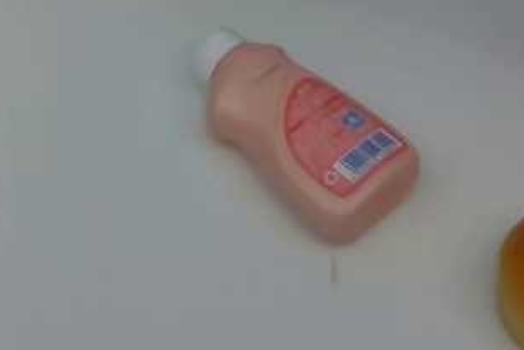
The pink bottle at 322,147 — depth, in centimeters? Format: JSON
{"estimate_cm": 41.2}
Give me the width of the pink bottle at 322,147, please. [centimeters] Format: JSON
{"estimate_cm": 4.7}
